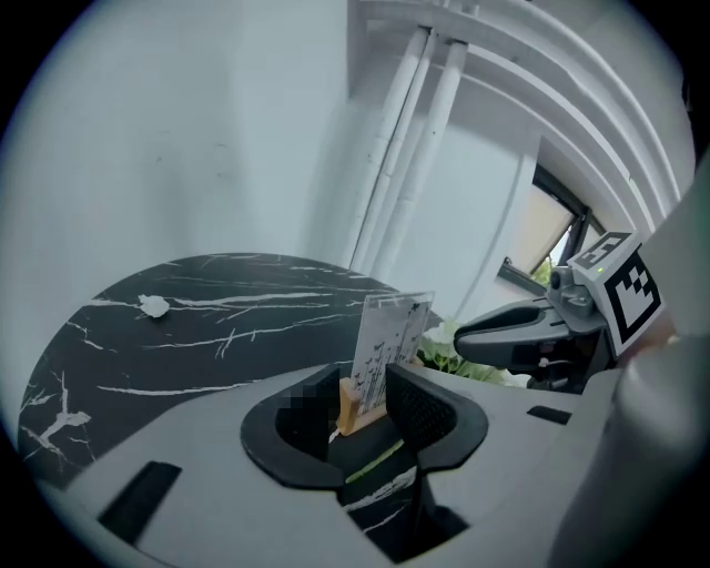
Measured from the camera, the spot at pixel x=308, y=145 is 23 in away.
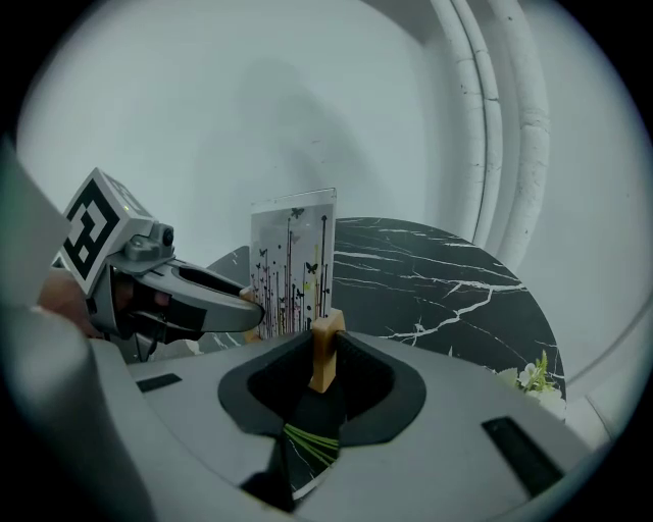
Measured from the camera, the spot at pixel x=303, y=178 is 20 in away.
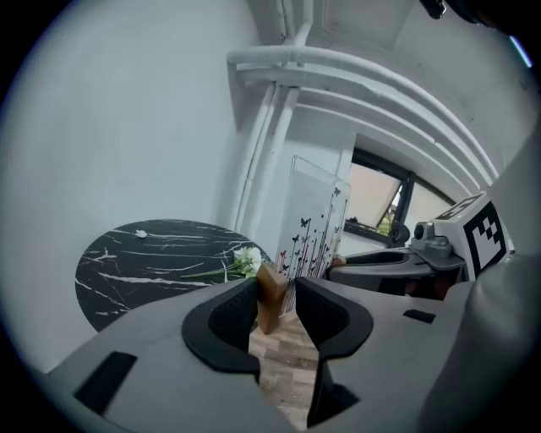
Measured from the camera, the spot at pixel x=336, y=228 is 5 in away.
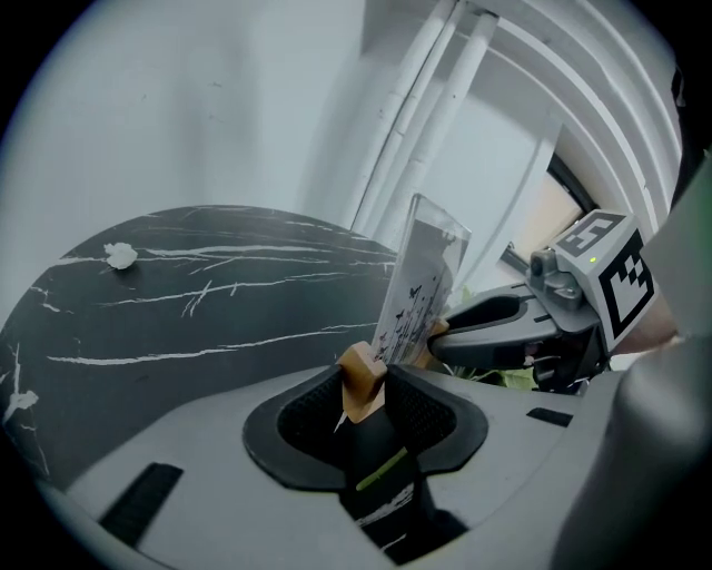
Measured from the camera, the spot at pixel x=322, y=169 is 29 in away.
